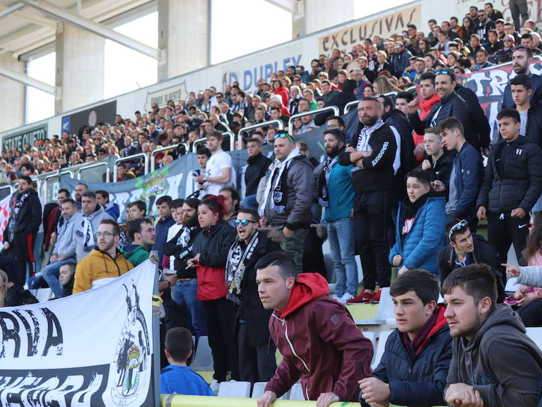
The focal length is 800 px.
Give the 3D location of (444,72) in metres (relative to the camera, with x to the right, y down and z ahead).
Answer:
(1.73, -1.31, 8.01)

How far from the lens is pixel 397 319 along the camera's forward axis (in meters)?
3.77

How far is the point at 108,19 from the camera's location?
111 feet

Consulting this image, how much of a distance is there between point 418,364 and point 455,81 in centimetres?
510

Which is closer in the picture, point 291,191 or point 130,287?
point 130,287

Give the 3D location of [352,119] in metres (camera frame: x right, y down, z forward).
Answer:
(0.99, -1.01, 9.68)

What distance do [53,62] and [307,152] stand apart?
30.8 metres

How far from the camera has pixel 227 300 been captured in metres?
7.54

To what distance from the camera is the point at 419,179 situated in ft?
23.1

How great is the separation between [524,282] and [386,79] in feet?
16.5

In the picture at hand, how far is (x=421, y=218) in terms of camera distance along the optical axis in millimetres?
7062

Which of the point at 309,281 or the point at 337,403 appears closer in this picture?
the point at 337,403

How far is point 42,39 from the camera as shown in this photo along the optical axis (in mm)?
37125

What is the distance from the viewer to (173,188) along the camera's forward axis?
12625 millimetres

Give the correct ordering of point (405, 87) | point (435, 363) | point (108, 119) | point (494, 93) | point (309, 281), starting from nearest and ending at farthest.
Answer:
point (435, 363) → point (309, 281) → point (494, 93) → point (405, 87) → point (108, 119)

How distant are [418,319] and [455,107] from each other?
4537 mm

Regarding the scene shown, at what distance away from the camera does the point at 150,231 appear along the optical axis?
30.4ft

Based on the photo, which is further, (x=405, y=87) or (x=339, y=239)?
(x=405, y=87)

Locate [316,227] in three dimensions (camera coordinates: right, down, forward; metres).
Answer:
(0.47, 0.25, 8.37)

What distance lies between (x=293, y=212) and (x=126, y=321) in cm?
317

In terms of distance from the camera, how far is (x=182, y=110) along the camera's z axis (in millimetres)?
17359

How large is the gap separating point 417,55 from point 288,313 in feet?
34.7

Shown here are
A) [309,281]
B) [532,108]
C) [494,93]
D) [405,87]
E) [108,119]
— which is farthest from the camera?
[108,119]
